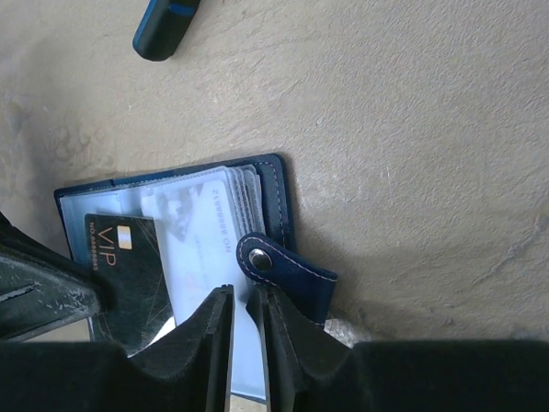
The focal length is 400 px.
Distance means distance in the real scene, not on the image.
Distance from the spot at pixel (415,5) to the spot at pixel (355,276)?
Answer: 8.6 cm
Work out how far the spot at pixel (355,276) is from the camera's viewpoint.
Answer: 13.9 cm
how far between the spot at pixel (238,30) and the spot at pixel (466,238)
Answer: 10.7 cm
